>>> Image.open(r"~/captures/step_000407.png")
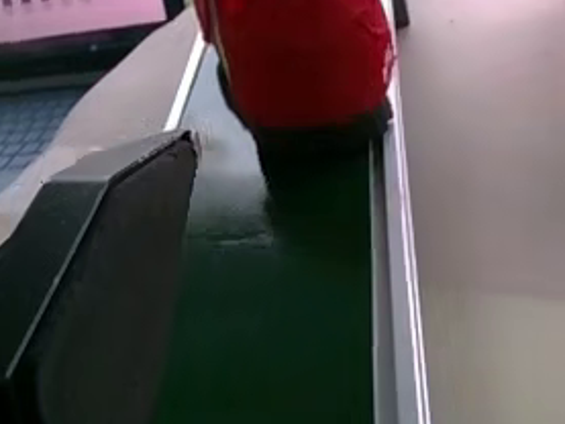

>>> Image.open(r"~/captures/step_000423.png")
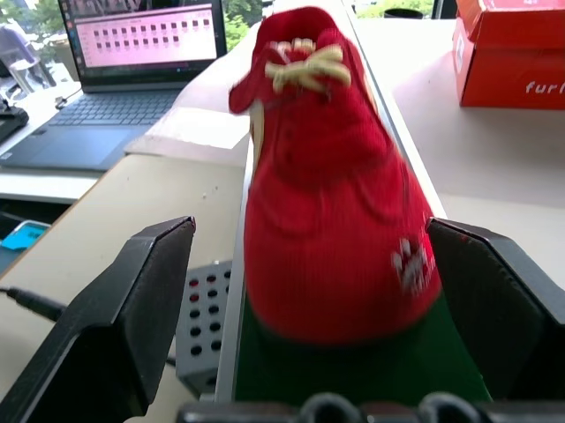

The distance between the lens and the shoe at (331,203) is 10.9 cm.
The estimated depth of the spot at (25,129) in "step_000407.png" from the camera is 66.9 cm.
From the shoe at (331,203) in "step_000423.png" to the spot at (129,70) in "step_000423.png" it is 66.2 cm.
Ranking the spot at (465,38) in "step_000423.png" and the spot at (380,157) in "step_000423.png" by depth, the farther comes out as the spot at (465,38) in "step_000423.png".
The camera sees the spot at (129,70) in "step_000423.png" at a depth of 63.9 cm.
